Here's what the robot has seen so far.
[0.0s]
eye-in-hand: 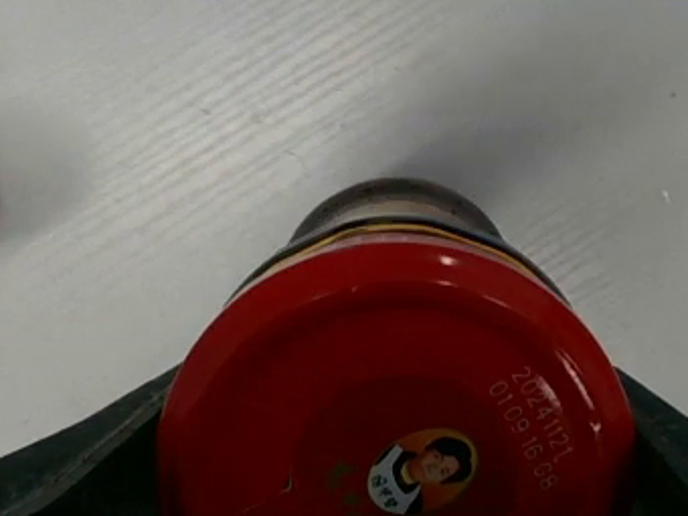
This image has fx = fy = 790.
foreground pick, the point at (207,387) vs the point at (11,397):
point at (207,387)
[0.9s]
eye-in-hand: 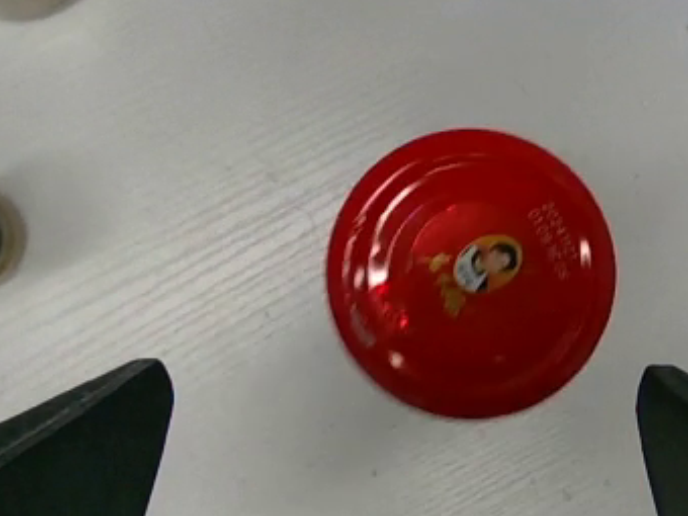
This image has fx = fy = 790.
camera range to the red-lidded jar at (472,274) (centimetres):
16.9
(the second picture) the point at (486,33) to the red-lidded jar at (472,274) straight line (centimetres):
16.6
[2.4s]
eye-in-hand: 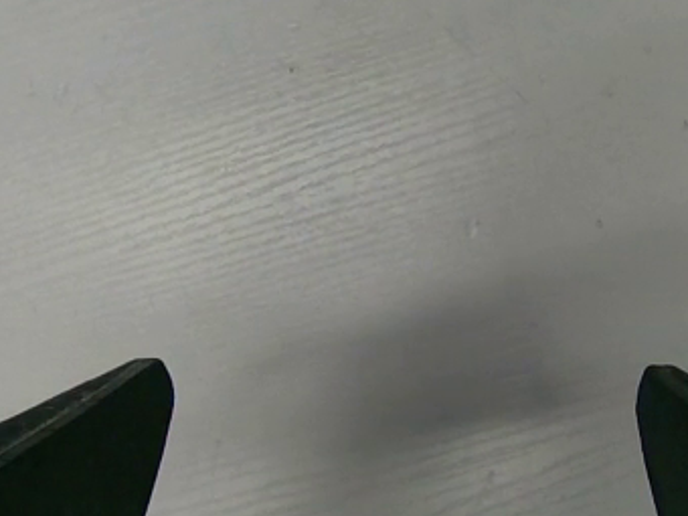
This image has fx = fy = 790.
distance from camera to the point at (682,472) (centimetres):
11.8
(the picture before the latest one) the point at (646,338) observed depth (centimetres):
30.0
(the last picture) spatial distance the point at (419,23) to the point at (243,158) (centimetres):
6.5
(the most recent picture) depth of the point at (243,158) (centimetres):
23.6
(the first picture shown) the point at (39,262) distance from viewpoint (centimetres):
29.2
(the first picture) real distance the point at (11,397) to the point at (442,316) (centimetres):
24.8
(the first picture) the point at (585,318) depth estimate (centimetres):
27.8
